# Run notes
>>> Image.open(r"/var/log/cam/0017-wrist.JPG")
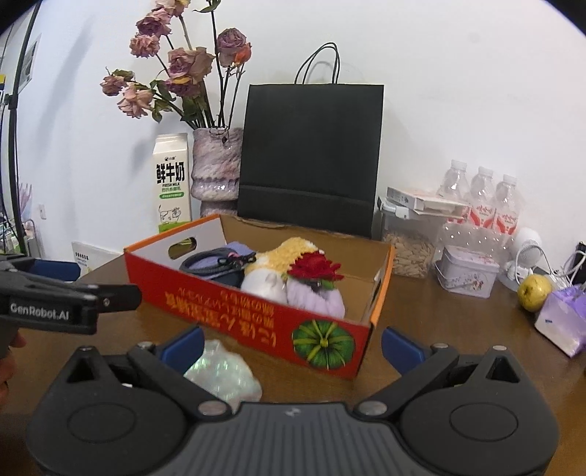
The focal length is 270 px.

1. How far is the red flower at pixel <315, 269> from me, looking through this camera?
28.7 cm
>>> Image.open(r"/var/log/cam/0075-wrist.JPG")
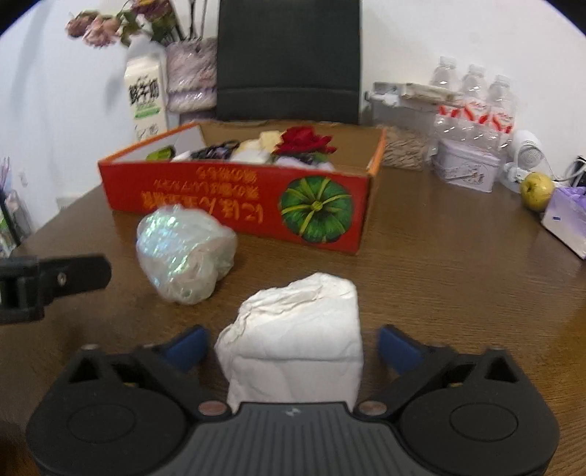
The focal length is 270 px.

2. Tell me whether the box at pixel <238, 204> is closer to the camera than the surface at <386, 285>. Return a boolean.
False
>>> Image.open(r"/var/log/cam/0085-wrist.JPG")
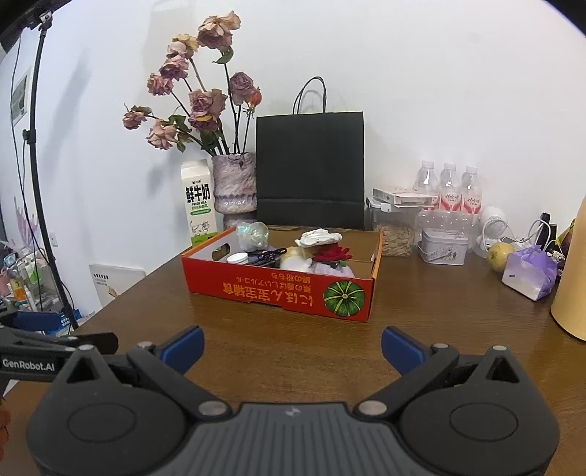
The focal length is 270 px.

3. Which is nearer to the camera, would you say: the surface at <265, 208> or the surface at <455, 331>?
The surface at <455, 331>
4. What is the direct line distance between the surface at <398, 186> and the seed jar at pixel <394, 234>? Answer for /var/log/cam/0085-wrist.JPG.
15.0 cm
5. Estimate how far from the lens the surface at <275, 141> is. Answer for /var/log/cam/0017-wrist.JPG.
44.4 cm
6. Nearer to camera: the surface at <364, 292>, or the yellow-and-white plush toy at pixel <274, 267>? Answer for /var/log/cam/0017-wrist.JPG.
The yellow-and-white plush toy at pixel <274, 267>
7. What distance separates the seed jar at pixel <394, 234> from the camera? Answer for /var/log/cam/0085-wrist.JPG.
57.6 cm
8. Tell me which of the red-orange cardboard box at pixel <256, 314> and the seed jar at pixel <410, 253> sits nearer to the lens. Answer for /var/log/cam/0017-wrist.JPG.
The red-orange cardboard box
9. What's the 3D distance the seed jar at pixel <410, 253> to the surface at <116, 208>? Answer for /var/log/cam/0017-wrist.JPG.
88.3 cm
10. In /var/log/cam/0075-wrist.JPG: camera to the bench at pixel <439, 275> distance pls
20.1 cm
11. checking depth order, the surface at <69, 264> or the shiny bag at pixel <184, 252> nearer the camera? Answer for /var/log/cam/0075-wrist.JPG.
The surface at <69, 264>
